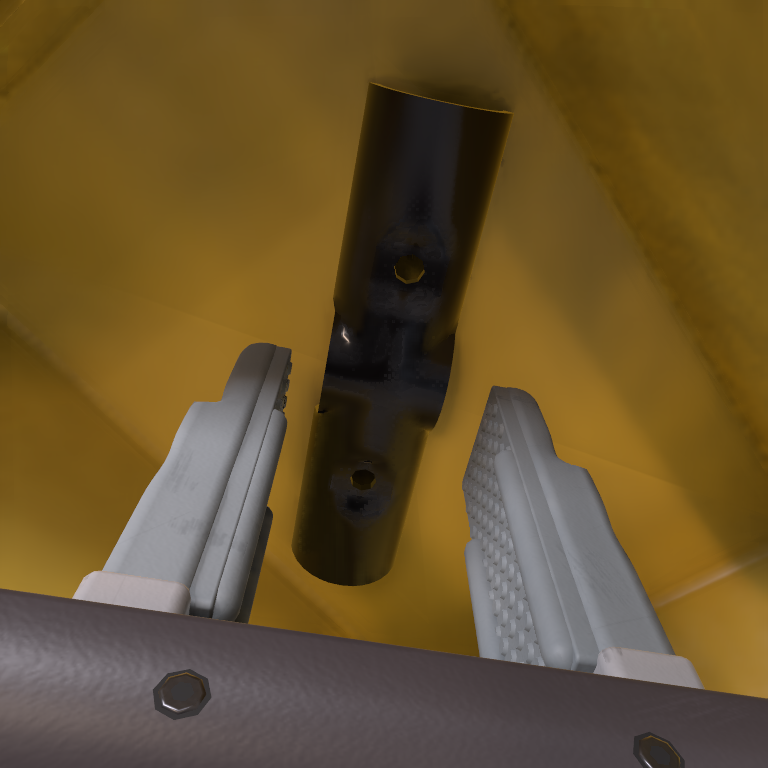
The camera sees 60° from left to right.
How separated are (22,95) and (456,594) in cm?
18.0

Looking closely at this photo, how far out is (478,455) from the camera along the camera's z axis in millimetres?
147

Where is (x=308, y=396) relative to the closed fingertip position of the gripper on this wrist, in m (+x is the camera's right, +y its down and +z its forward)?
(-0.020, -0.005, 0.026)

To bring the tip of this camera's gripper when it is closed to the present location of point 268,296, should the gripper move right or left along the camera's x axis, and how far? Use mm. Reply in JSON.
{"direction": "left", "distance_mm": 28}

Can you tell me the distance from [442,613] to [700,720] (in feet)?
0.519

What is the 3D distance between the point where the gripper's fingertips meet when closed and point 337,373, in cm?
1.6

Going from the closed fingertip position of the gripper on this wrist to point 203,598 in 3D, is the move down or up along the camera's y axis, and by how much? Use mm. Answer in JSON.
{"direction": "down", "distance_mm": 18}

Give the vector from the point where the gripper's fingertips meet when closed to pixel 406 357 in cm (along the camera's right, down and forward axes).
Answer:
(0.6, -1.4, 0.5)

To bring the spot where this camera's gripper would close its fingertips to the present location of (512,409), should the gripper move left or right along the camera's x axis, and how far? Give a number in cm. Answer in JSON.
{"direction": "right", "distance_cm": 2.8}

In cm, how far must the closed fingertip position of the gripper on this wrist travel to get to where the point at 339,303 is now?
3.0

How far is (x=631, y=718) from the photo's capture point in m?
0.064

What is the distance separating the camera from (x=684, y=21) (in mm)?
66

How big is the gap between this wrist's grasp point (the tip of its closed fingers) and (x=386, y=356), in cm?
1.5

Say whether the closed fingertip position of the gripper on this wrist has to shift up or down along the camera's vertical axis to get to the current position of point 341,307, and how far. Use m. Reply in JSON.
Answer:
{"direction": "up", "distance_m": 0.027}

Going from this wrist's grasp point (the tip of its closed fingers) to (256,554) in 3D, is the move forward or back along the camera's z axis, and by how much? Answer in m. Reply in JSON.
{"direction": "back", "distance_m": 0.034}

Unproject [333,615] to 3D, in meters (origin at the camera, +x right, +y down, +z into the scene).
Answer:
(-0.016, 0.076, 0.216)

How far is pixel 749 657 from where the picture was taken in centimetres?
18.4

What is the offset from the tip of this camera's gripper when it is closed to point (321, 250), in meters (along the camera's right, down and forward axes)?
(-0.015, -0.040, 0.007)

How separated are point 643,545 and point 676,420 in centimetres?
4.5

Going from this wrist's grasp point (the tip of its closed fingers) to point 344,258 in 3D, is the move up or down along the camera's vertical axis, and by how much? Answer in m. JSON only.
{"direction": "up", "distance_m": 0.038}
